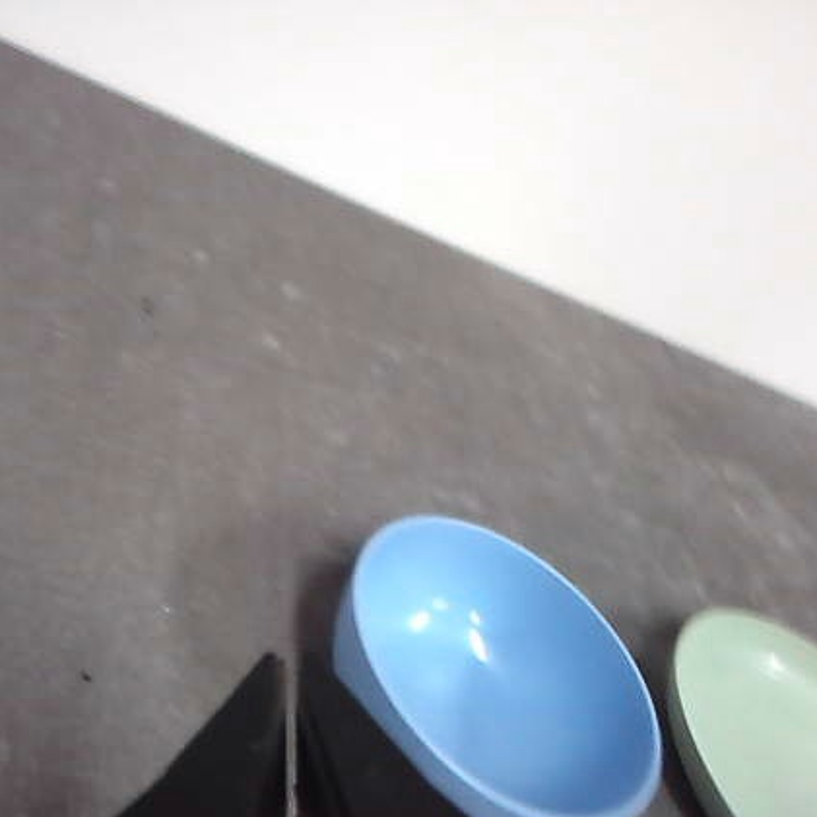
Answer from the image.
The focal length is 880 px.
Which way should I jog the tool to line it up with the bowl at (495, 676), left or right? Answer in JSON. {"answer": "right"}
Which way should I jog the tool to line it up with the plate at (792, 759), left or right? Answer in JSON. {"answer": "right"}
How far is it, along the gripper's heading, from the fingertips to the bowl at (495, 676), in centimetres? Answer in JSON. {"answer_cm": 22.3}
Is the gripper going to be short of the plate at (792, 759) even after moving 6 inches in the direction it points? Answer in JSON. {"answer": true}
